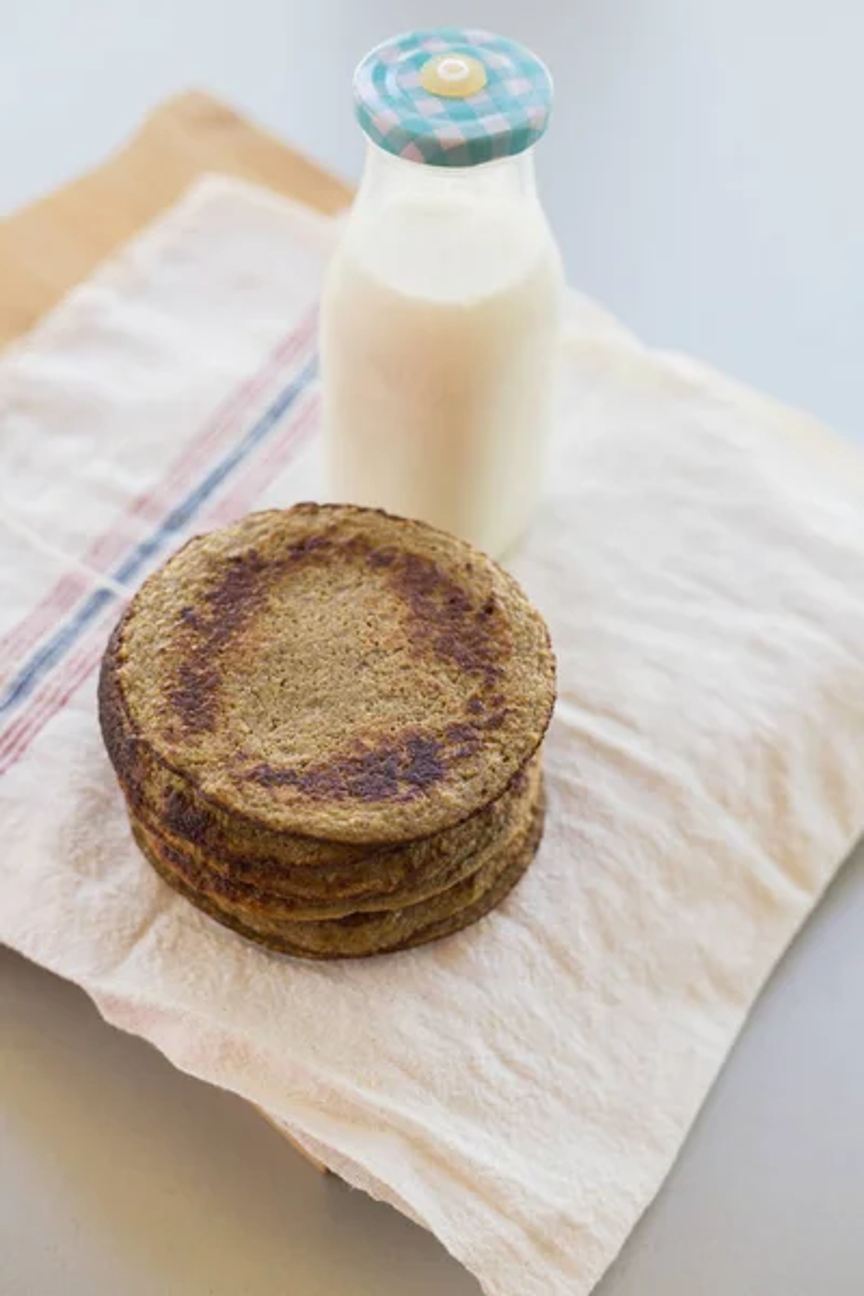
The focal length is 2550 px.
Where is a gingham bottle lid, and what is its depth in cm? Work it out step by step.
Pixel: (452, 96)
Edges: (355, 93), (551, 100)
Size in the image = sqrt((551 - 355)^2 + (100 - 93)^2) = 196 px
Real size: about 4.7 cm
Distance from the camera = focal length * real size / size in the image = 2550 * 4.7 / 196 = 61.1 cm
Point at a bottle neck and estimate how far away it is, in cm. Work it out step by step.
Pixel: (446, 178)
Edges: (363, 176), (534, 180)
Size in the image = sqrt((534 - 363)^2 + (180 - 176)^2) = 171 px
Real size: about 4.2 cm
Distance from the camera = focal length * real size / size in the image = 2550 * 4.2 / 171 = 62.6 cm
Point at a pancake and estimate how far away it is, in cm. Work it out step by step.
Pixel: (329, 679)
Edges: (100, 687), (554, 679)
Size in the image = sqrt((554 - 100)^2 + (687 - 679)^2) = 454 px
Real size: about 10.8 cm
Distance from the camera = focal length * real size / size in the image = 2550 * 10.8 / 454 = 60.7 cm
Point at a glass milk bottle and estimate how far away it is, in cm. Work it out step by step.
Pixel: (443, 292)
Edges: (439, 525), (452, 29)
Size in the image = sqrt((452 - 439)^2 + (525 - 29)^2) = 496 px
Real size: about 12.4 cm
Distance from the camera = focal length * real size / size in the image = 2550 * 12.4 / 496 = 63.8 cm
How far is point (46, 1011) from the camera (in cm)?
62.5
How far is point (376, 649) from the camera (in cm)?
61.4
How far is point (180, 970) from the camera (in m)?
0.611
